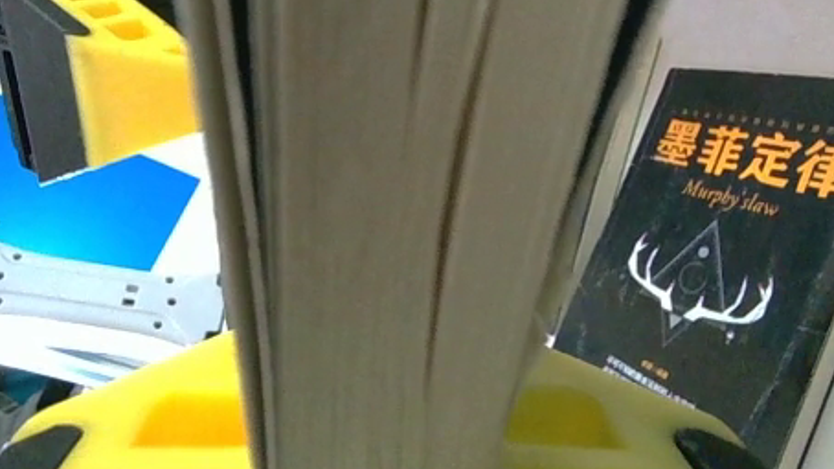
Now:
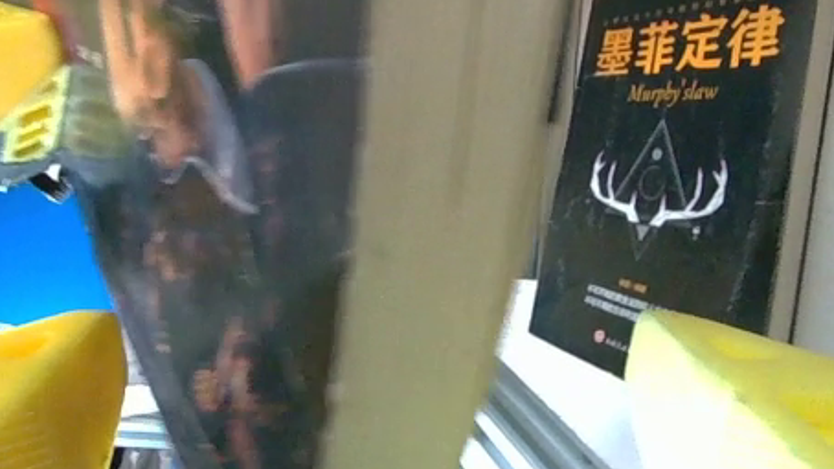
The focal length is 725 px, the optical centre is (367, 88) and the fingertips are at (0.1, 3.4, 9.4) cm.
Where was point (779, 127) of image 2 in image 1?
out of view
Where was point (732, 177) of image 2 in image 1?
[777, 295]
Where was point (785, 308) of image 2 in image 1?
[804, 429]
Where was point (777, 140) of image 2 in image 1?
[831, 274]
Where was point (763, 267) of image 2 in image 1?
[793, 388]
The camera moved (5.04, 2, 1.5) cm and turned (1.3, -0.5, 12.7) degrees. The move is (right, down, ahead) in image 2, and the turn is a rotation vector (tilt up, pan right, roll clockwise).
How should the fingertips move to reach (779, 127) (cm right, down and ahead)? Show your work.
Same point in image 1: out of view, so can't triangulate
Estimated depth: about 29.2 cm
Right of the camera: about 16.8 cm
Down from the camera: about 1.6 cm
From the fingertips = (right, down, depth) - fingertips = (16.8, 1.6, 29.2) - (0.1, 3.4, 9.4) = (16.7, -1.8, 19.8) cm
Is that point where the fingertips would close? no
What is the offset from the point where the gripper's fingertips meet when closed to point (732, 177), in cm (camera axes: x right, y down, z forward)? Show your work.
Same point in image 1: (777, 295)
Lens distortion: small
With the camera's turn undone = (777, 295) rotated by (-1.3, 0.5, -12.7) degrees = (825, 217)
Parallax in x = 825 - 732 = 93 px
Pixels from centre = 825 - 367 = 458 px
Depth = (focal length * move right - pixels from centre * move ahead) / parallax = (725 * 5.04 - 458 * 1.5) / 93 = (3654 - 687) / 93 = 2967 / 93 = 31.9 cm
Right of the camera: about 16.3 cm
Down from the camera: about 3.9 cm
From the fingertips = (right, down, depth) - fingertips = (16.3, 3.9, 31.9) - (0.1, 3.4, 9.4) = (16.2, 0.5, 22.5) cm
Is that point where the fingertips would close? no
